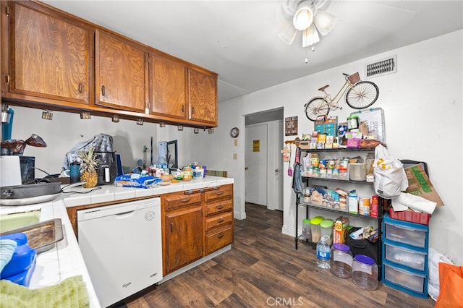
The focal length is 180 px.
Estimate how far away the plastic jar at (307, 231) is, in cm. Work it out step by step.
Edge pixels: (306, 218), (306, 240)
Real size ≈ 29.4 cm
Apparent size = 240 - 218 = 22 px
Depth = focal length × real size / apparent size = 180 × 29.4 / 22 = 240.5 cm
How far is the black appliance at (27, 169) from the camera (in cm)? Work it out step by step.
Edge pixels: (25, 155), (27, 182)
Real size ≈ 20.4 cm
Apparent size = √((27 - 25)² + (182 - 155)²) = 27 px
Depth = focal length × real size / apparent size = 180 × 20.4 / 27 = 136.0 cm
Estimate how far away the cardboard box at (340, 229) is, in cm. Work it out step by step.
Edge pixels: (341, 216), (339, 243)
Real size ≈ 30.2 cm
Apparent size = √((341 - 339)² + (243 - 216)²) = 27 px
Depth = focal length × real size / apparent size = 180 × 30.2 / 27 = 201.3 cm
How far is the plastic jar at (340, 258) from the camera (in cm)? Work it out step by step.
Edge pixels: (342, 243), (341, 278)
Real size ≈ 36.2 cm
Apparent size = √((342 - 341)² + (278 - 243)²) = 35 px
Depth = focal length × real size / apparent size = 180 × 36.2 / 35 = 186.2 cm
